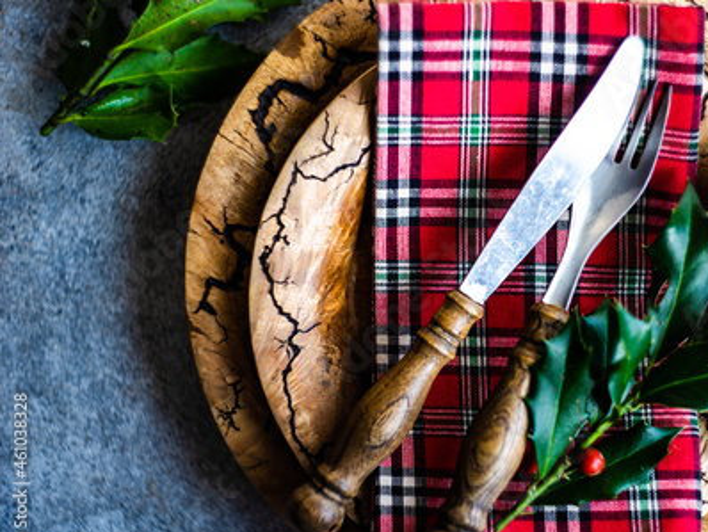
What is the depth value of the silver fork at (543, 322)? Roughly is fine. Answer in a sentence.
The camera is 0.31m from the silver fork at (543, 322).

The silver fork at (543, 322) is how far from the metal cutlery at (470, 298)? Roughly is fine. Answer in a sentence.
I get 0.03m.

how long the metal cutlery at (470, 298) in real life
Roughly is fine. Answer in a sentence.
I'd guess 0.22m.

